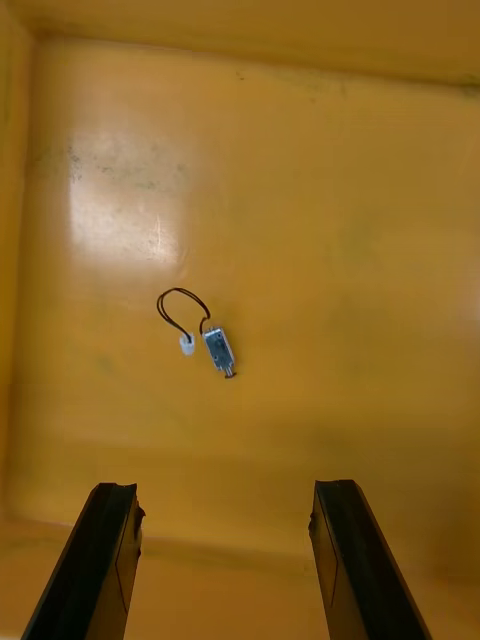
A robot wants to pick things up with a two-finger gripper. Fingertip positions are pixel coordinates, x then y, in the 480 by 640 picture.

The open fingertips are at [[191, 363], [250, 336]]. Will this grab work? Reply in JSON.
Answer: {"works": true}

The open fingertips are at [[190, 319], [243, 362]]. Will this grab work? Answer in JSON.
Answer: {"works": false, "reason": "slips"}

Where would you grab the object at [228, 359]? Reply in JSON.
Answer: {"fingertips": [[189, 362], [253, 336]]}

